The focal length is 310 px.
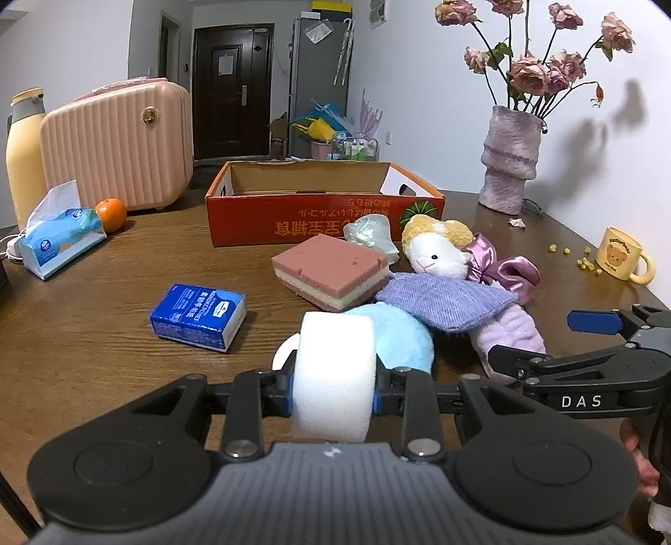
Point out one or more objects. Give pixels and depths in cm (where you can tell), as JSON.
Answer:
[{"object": "yellow flask", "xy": [25, 154]}, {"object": "open orange cardboard box", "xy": [318, 209], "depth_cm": 39.5}, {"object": "vase", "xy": [509, 159], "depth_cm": 56.1}, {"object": "pink case", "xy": [117, 146], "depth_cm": 41.0}, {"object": "yellow mug", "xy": [625, 255]}, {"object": "blue tissue pack", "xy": [196, 316], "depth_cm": 24.2}]

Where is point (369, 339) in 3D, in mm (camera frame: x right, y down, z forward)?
(13, 22, 116)

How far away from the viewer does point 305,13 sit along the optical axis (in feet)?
7.038

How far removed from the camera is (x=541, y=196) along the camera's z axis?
728 mm

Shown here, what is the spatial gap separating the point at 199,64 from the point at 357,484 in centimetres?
504.7

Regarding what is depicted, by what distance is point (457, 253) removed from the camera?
12.95 inches

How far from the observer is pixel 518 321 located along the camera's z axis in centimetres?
22.6

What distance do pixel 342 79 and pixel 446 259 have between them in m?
2.976

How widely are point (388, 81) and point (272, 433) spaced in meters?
2.114

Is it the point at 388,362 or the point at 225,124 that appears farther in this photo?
the point at 225,124

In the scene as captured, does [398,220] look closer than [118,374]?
No

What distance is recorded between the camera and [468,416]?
81mm

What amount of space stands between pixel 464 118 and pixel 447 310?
115.7 centimetres

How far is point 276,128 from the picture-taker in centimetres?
405.2

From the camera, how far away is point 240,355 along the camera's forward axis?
24.6cm

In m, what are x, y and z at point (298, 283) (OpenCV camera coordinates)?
(-0.034, 0.003, 0.304)

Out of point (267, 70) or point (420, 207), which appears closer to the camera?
point (420, 207)

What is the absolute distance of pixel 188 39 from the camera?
3.084 meters
